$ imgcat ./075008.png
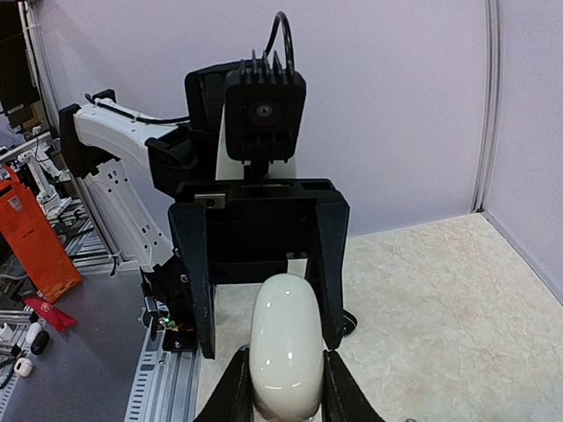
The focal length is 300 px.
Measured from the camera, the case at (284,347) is 7.6 centimeters away.
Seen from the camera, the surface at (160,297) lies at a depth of 48.6 centimeters.
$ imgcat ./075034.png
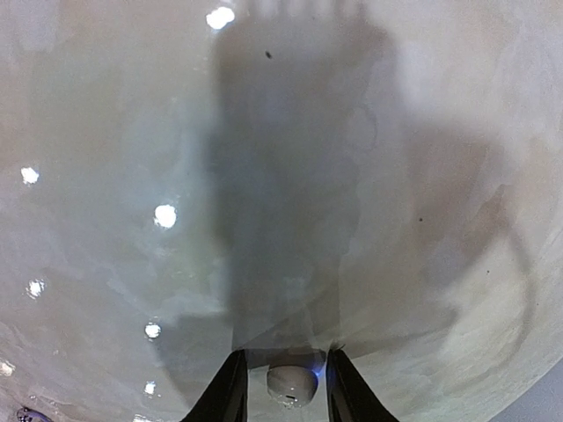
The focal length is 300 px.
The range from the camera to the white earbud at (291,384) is 8.6 centimeters.
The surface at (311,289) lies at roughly 7.9 centimeters from the camera.
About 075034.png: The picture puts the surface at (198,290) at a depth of 7.7 centimeters.
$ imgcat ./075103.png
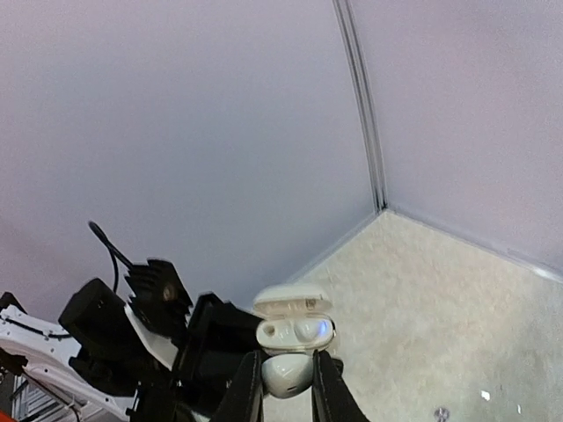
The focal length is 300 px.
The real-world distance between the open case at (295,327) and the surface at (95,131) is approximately 45.4 centimeters.
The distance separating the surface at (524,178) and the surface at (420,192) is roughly 30.0 centimeters.
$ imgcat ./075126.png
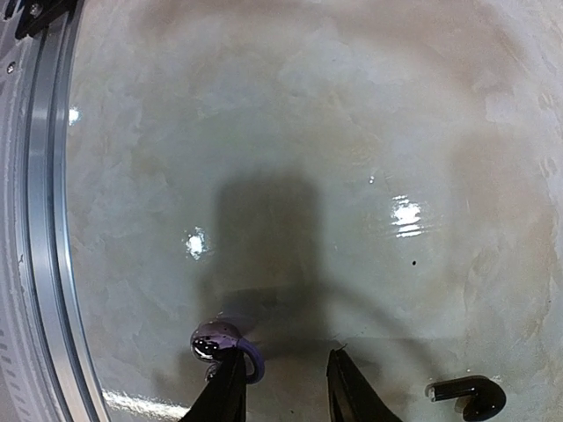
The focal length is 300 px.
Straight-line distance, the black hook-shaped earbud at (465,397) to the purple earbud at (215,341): 9.8 centimeters.
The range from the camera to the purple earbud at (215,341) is 9.8 centimeters.
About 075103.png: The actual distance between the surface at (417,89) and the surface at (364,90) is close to 15.7 centimeters.
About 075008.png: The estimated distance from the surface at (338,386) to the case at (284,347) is 1.8 centimeters.
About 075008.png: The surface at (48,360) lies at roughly 46.4 centimeters from the camera.
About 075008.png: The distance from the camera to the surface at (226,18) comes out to 48.1 centimeters.
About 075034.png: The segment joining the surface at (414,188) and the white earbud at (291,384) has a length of 7.1 centimeters.
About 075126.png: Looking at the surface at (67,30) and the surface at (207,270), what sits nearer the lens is the surface at (207,270).
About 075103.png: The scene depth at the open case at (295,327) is 17.4 centimeters.
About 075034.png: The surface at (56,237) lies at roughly 6.6 centimeters from the camera.
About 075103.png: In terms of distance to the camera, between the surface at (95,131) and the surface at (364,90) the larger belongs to the surface at (364,90).
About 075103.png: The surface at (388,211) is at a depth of 84.1 centimeters.
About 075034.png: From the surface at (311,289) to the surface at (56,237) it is 7.3 centimeters.
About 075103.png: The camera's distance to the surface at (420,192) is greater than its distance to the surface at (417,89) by 15.0 centimeters.
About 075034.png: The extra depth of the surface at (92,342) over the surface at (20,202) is 2.7 centimeters.
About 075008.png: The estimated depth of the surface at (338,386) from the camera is 6.9 centimeters.
